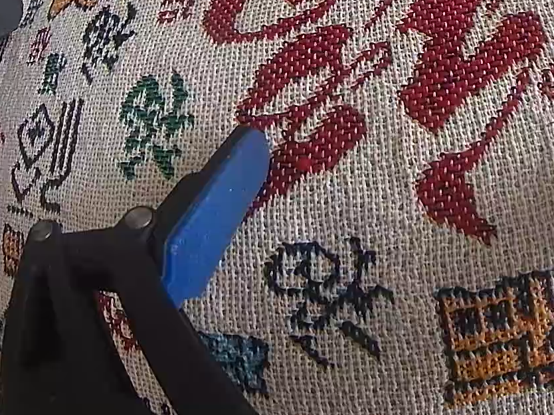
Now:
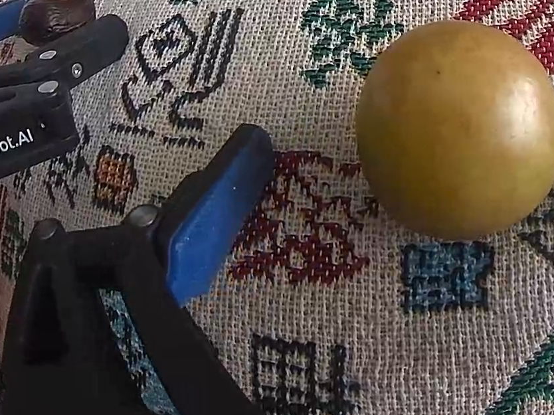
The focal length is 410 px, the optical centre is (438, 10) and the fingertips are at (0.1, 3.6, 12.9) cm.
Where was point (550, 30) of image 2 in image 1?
[333, 116]
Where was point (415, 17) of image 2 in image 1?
[204, 107]
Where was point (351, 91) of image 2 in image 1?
[152, 184]
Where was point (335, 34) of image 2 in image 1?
[142, 126]
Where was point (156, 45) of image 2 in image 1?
[30, 134]
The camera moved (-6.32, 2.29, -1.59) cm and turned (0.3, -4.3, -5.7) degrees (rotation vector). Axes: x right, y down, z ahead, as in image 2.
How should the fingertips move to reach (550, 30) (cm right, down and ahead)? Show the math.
In image 1: (333, 116)
Lens distortion: small
Corrected for the turn = (333, 116) rotated by (-0.3, 4.3, 5.7) degrees = (355, 107)
Disparity in x = 355 - 550 = -195 px
Pixels from centre = 355 - 438 = -83 px
Depth = (focal length * move right - pixels from centre * move ahead) / disparity = (410 * (-6.32) - (-83) * (-1.59)) / (-195) = (-2591.2 - 131.97) / (-195) = -2723.17 / (-195) = 14.0 cm
Right of the camera = (x - centre x) * depth / focal length = (550 - 438) * 14.0 / 410 = 3.8 cm
Down from the camera = (y - centre y) * depth / focal length = (30 - 10) * 14.0 / 410 = 0.7 cm
Offset = (right, down, depth) - fingertips = (3.8, 0.7, 14.0) - (0.1, 3.6, 12.9) = (3.7, -2.9, 1.1) cm
Between the fingers? no
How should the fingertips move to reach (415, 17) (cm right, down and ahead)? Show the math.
In image 1: (204, 107)
Lens distortion: too large to triangulate
Estimated depth: about 13.8 cm
Right of the camera = (x - centre x) * depth / focal length = (415 - 438) * 13.8 / 410 = -0.8 cm
Down from the camera = (y - centre y) * depth / focal length = (17 - 10) * 13.8 / 410 = 0.2 cm
Offset = (right, down, depth) - fingertips = (-0.8, 0.2, 13.8) - (0.1, 3.6, 12.9) = (-0.9, -3.4, 0.9) cm
Between the fingers? no
